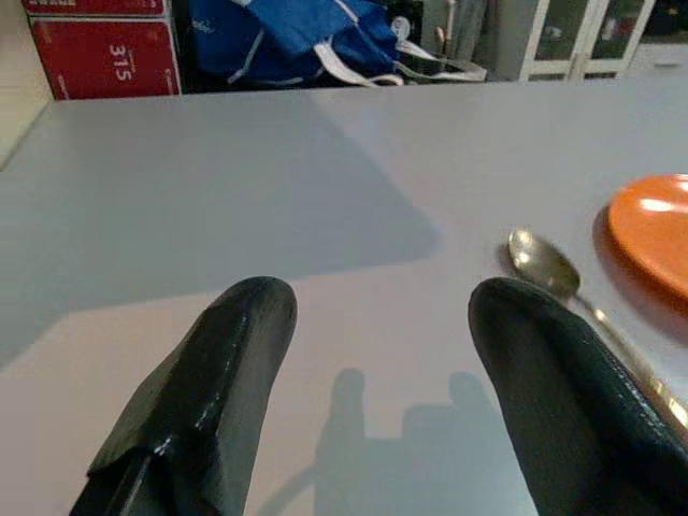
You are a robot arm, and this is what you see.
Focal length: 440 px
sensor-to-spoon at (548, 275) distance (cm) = 29.3
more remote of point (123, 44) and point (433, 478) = point (123, 44)
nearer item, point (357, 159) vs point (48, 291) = point (48, 291)
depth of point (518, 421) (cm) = 8.5
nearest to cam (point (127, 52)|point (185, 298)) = point (185, 298)
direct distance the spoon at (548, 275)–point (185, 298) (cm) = 23.5
